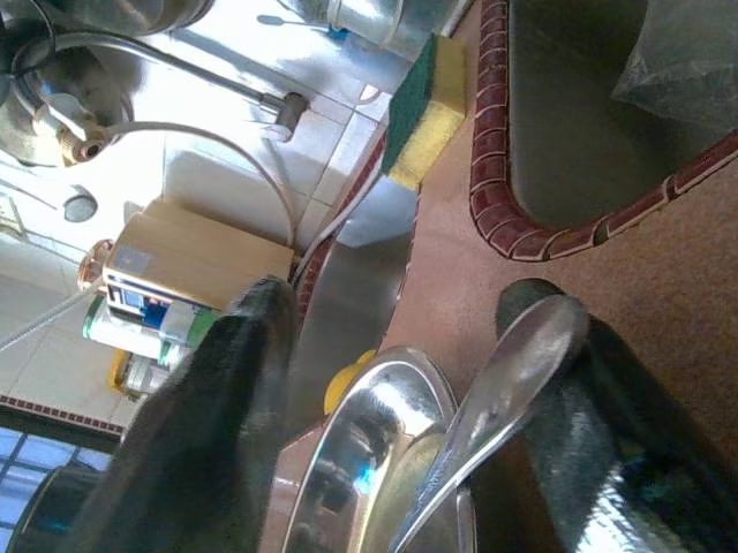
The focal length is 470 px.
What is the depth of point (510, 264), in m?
0.162
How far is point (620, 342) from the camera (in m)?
0.078
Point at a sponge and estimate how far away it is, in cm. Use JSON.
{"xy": [429, 103], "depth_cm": 27.1}
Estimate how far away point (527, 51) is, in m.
0.288
